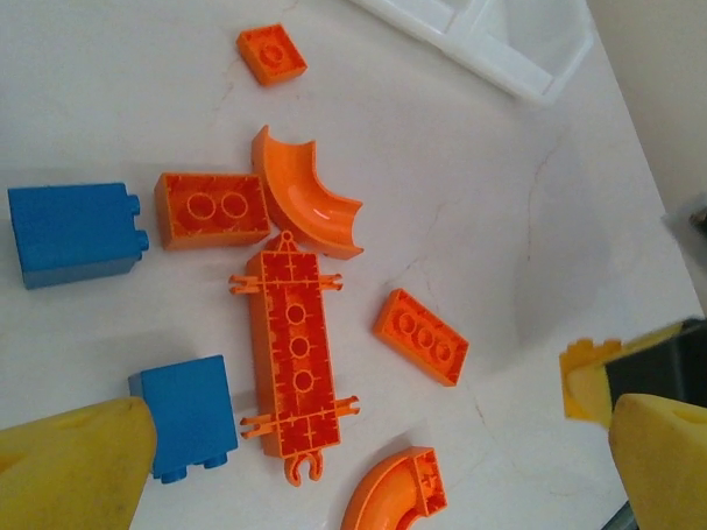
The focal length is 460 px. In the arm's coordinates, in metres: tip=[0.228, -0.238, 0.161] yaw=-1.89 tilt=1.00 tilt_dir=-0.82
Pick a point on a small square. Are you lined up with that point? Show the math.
Small square: at (184, 395)
Spot straight below the gripper: (209, 427)
Offset right in the picture ≈ -0.011 m
Offset up in the picture ≈ 0.012 m
Picture right, in the arm's axes = (cos(yaw), sin(yaw)) = (cos(-1.89), sin(-1.89)) = (-0.314, -0.949)
Picture up, in the arm's axes = (-sin(yaw), cos(yaw)) = (0.949, -0.314)
Move = offset right × picture right + offset up × picture up = -0.011 × (-0.314, -0.949) + 0.012 × (0.949, -0.314) = (0.015, 0.007) m
Target = tip + move = (0.228, -0.238) + (0.015, 0.007) = (0.243, -0.231) m
Distance to move = √(0.015² + 0.007²) = 0.017 m
Lined up (within 0.02 m)? 0.017 < 0.02, so yes
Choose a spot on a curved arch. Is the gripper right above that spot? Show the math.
Curved arch: at (319, 216)
Spot straight below the gripper: (209, 427)
Offset right in the picture ≈ 0.054 m
Offset up in the picture ≈ 0.114 m
Picture right, in the arm's axes = (cos(yaw), sin(yaw)) = (cos(-1.89), sin(-1.89)) = (-0.314, -0.949)
Picture up, in the arm's axes = (-sin(yaw), cos(yaw)) = (0.949, -0.314)
Move = offset right × picture right + offset up × picture up = 0.054 × (-0.314, -0.949) + 0.114 × (0.949, -0.314) = (0.091, -0.087) m
Target = tip + move = (0.228, -0.238) + (0.091, -0.087) = (0.319, -0.325) m
Distance to move = √(0.091² + (-0.087)²) = 0.126 m
Lined up (within 0.02 m)? 0.126 ≥ 0.02, so no
